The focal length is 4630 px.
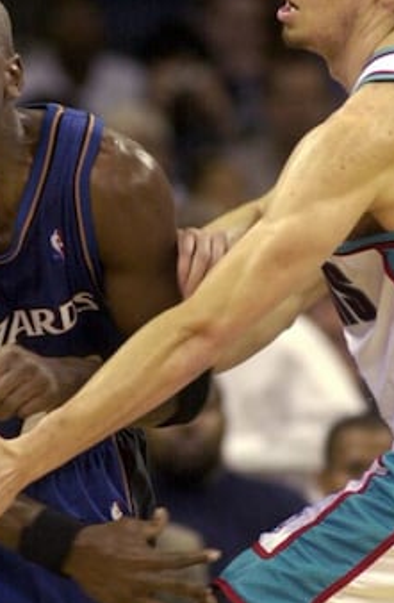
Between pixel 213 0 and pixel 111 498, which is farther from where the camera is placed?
pixel 213 0

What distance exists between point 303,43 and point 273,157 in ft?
37.0

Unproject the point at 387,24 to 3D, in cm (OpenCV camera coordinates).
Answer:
(40, -59, 981)

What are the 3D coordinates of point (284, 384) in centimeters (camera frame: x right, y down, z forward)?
(34, 32, 1783)

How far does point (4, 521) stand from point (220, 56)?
508 inches

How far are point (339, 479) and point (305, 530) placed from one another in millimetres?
6523

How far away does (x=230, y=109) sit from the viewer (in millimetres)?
21762

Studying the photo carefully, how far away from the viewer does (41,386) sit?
9950 millimetres

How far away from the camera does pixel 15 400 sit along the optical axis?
9.89 m

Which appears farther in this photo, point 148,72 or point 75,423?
point 148,72

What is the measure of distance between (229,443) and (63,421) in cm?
893

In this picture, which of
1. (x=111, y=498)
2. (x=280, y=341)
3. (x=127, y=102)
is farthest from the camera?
(x=127, y=102)

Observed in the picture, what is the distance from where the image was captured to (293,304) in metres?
10.7

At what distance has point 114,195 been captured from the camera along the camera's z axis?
10.4 meters

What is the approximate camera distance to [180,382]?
9.22 metres

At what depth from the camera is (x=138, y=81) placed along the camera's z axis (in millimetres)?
21980

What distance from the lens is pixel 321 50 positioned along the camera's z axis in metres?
9.94

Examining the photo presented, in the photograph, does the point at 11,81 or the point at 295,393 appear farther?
the point at 295,393

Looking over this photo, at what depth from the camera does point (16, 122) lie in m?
10.5

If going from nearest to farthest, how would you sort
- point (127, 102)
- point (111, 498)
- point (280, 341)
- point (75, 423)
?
point (75, 423) → point (111, 498) → point (280, 341) → point (127, 102)

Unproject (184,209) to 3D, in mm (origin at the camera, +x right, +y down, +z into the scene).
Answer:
(-48, -352, 17770)

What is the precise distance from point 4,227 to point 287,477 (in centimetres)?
692

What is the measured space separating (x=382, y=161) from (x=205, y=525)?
22.3 ft
